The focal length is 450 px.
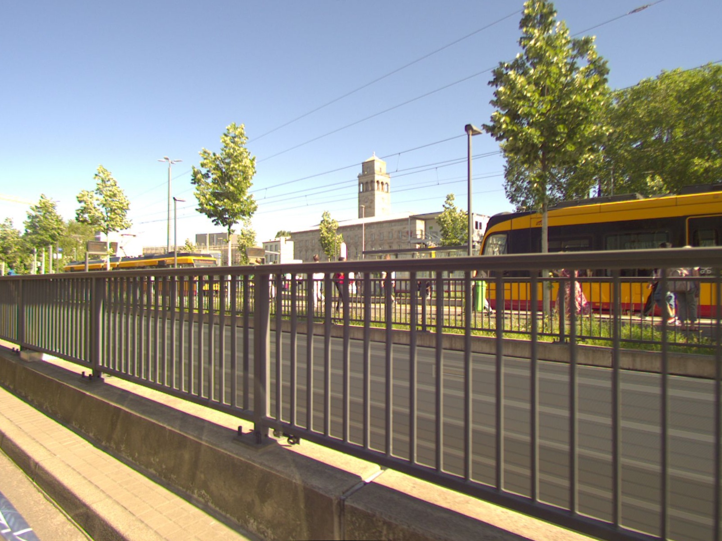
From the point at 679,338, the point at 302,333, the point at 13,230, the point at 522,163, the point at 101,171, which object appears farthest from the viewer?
the point at 13,230

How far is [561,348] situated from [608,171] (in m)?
39.0

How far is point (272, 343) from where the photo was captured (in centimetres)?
1097

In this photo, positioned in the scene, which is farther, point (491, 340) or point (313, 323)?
point (313, 323)

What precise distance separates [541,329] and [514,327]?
2.04 feet

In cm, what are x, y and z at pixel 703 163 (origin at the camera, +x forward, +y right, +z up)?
(2956, 2177, 659)

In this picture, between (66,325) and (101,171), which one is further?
(101,171)

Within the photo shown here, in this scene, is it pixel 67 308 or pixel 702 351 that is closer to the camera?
pixel 67 308

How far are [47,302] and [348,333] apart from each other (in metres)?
5.70

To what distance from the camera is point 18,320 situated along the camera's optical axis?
18.4ft

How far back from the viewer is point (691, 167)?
32.6 metres

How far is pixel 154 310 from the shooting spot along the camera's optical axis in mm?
15395

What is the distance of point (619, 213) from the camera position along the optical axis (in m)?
12.1

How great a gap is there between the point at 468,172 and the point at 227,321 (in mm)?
7401

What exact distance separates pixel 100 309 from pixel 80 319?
1.43 feet

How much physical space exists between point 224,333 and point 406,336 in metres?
5.97

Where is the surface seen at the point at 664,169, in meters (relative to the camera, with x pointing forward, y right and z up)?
(36.14, 23.61, 7.68)

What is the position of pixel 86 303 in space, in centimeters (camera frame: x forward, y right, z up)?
(401, -250, -29)

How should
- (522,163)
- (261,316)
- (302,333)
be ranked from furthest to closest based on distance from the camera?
(261,316), (302,333), (522,163)

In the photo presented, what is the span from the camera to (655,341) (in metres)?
7.40

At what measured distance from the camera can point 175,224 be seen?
64.4 feet

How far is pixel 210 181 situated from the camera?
1487 centimetres

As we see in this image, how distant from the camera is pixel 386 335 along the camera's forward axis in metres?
8.90
